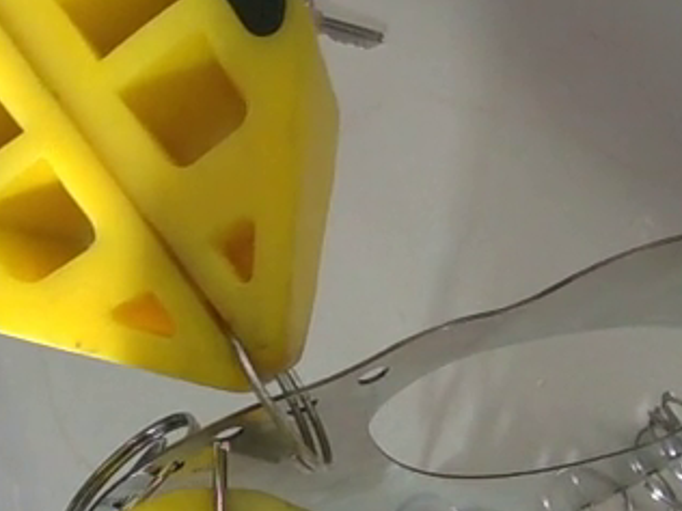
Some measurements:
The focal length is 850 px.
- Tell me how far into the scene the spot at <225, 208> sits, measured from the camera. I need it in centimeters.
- Somewhere near 8.3 cm.
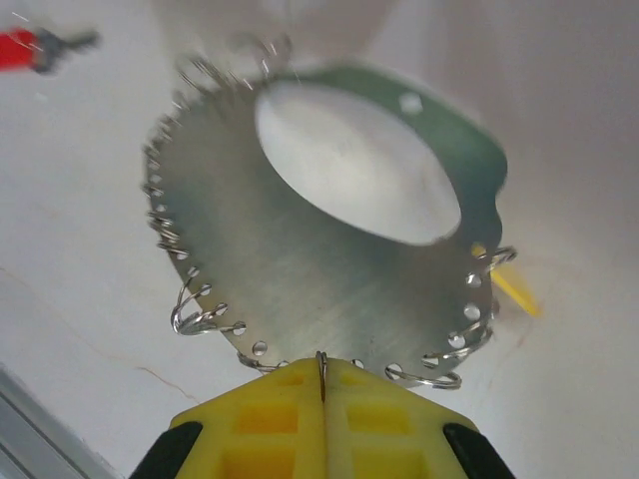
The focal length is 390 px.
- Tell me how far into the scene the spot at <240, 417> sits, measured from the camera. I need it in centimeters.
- Somewhere near 6.9 cm.
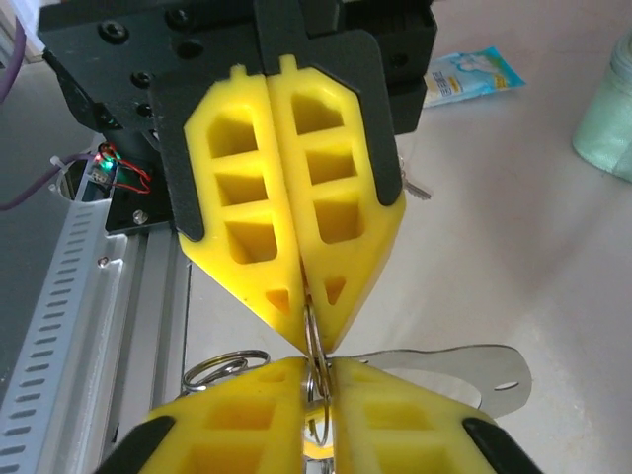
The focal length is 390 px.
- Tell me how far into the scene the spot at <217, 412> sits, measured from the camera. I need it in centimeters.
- Somewhere near 6.9 cm.
